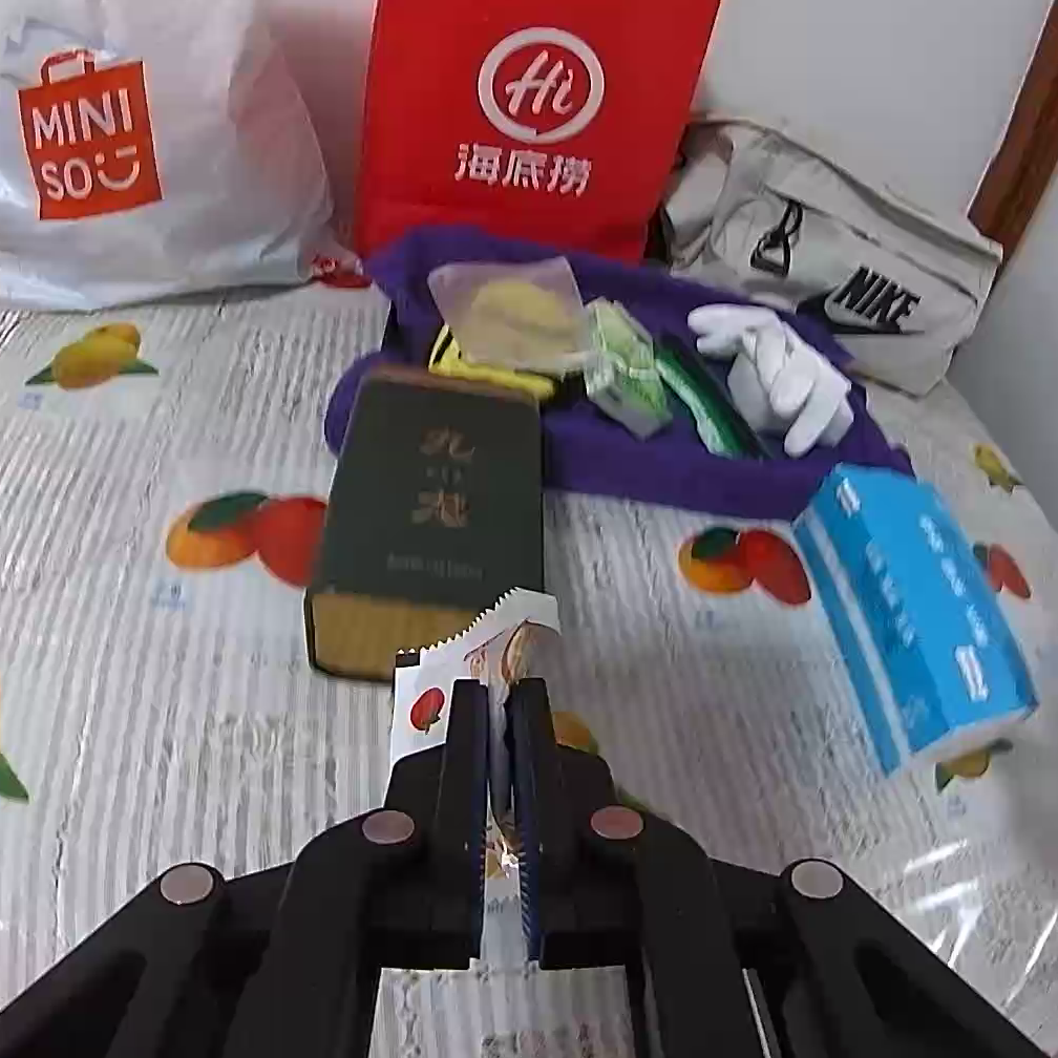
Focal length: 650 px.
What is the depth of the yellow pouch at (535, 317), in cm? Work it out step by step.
True size ≈ 8.3 cm
Opposite edges: (445, 323), (586, 315)
Size in the image = √((586 − 445)² + (323 − 315)²) = 141 px
Distance from the camera = focal length × true size / size in the image = 650 × 8.3 / 141 = 38.3 cm
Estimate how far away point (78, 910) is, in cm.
16.0
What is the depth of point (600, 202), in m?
0.432
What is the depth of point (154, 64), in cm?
22.9
